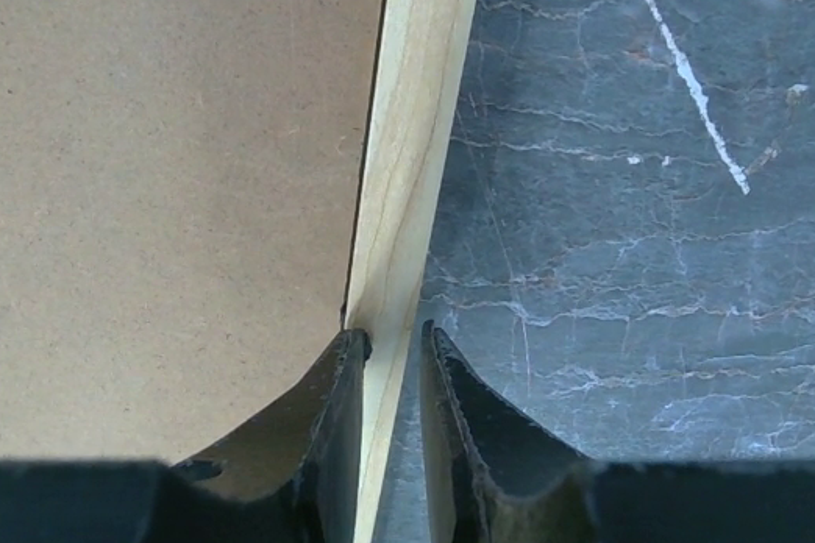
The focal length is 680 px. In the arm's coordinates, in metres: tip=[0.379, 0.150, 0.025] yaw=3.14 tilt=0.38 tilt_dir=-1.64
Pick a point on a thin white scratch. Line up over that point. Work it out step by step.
Thin white scratch: pixel (670, 41)
Spot straight below the gripper: (390, 322)
Gap right in the image: about 0.056 m
Gap up in the image: about 0.061 m
Image right, in the arm's axes = (cos(yaw), sin(yaw)) = (cos(3.14), sin(3.14)) = (-1.000, 0.002)
Image up, in the arm's axes = (-sin(yaw), cos(yaw)) = (-0.002, -1.000)
Move = gap right * image right + gap up * image up = 0.056 * (-1.000, 0.002) + 0.061 * (-0.002, -1.000) = (-0.056, -0.061) m
Target = tip + move = (0.379, 0.150) + (-0.056, -0.061) = (0.323, 0.089) m
Distance to move = sqrt((-0.056)^2 + (-0.061)^2) = 0.083 m
Lined up to begin with (within 0.02 m)? 0.083 >= 0.02, so no
